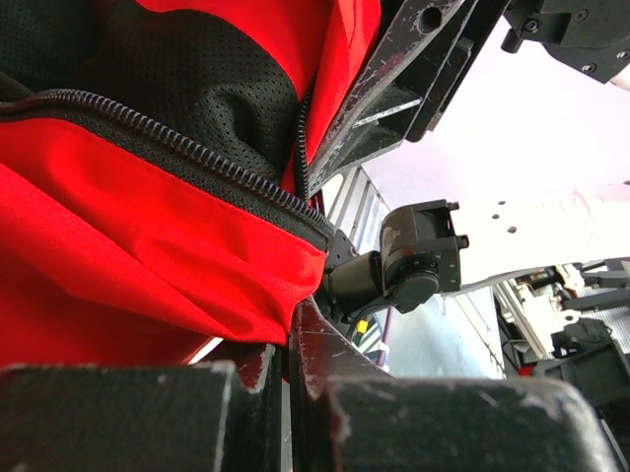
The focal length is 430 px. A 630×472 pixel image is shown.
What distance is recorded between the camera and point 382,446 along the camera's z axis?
0.030 m

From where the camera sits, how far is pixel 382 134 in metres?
0.205

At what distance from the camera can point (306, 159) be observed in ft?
0.462

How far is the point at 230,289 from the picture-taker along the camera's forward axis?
94mm

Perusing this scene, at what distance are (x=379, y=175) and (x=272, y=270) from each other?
66.8cm

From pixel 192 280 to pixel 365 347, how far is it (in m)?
0.426

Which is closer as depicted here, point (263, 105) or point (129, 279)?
point (129, 279)

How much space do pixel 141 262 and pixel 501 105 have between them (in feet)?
2.191

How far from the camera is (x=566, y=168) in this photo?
2.185 feet

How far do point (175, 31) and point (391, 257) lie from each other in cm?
31.0

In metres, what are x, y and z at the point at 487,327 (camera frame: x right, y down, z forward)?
(0.386, 0.207, 0.983)

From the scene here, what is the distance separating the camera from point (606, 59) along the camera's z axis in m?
0.257

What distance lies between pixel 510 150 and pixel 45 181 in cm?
69.6

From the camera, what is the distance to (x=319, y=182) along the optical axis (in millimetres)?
168

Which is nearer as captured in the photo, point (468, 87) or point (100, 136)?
point (100, 136)

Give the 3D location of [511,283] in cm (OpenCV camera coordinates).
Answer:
(58.4, 14.2, 131.0)

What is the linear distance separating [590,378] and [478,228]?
3.581m

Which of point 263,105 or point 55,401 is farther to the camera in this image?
point 263,105

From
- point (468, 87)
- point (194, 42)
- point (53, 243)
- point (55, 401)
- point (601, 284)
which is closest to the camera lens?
point (55, 401)

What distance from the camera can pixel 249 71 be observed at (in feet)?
0.389

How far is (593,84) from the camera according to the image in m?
0.599

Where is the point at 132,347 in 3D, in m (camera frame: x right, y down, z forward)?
(-0.046, 0.028, 0.105)

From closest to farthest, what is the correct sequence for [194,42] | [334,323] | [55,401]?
[55,401]
[194,42]
[334,323]
